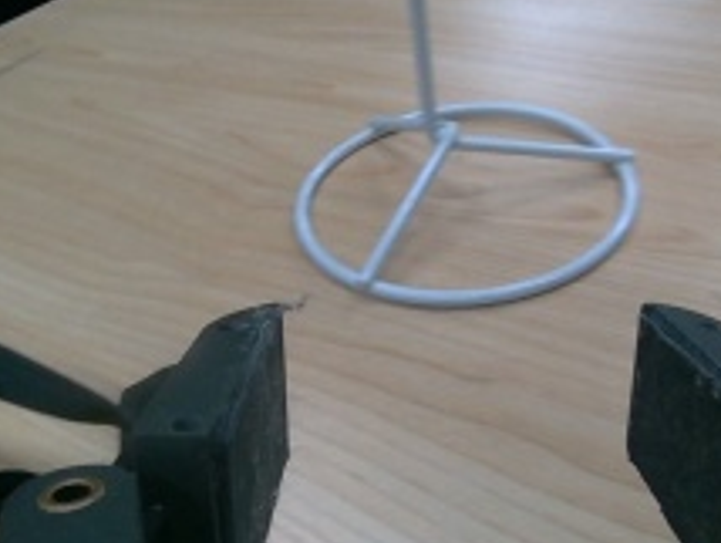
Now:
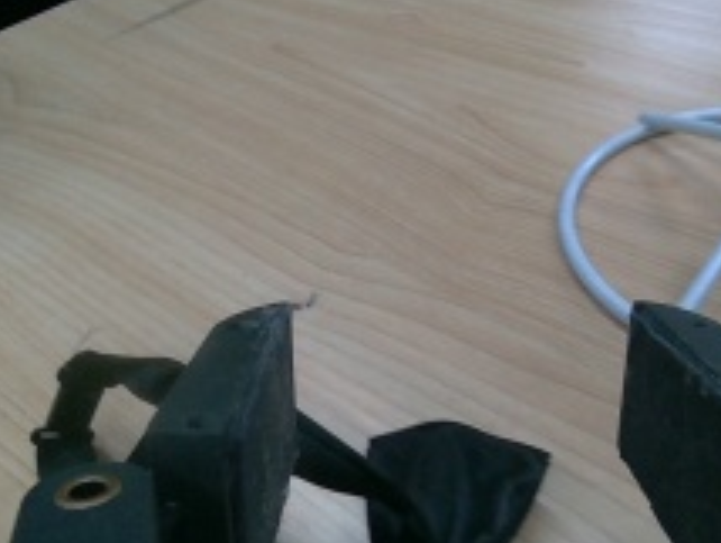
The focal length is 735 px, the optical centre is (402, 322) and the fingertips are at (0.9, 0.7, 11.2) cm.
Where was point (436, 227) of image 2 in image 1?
[198, 230]
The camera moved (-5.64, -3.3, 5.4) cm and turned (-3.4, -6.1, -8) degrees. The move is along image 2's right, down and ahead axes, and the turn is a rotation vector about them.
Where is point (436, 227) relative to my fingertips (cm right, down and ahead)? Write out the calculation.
In image 1: (198, 230)
Lens distortion: small
With the camera's turn undone = (198, 230) rotated by (3.4, 6.1, 8) degrees = (296, 166)
Disparity in x = 296 - 436 = -140 px
Pixels from centre = 296 - 402 = -106 px
Depth = (focal length * move right - pixels from centre * move ahead) / disparity = (735 * (-5.64) - (-106) * 5.4) / (-140) = (-4145.4 - (-572.4)) / (-140) = -3573 / (-140) = 25.5 cm
Right of the camera = (x - centre x) * depth / focal length = (436 - 402) * 25.5 / 735 = 1.2 cm
Down from the camera = (y - centre y) * depth / focal length = (227 - 322) * 25.5 / 735 = -3.3 cm
From the fingertips = (right, down, depth) - fingertips = (1.2, -3.3, 25.5) - (0.9, 0.7, 11.2) = (0.3, -4.0, 14.3) cm
Between the fingers? no
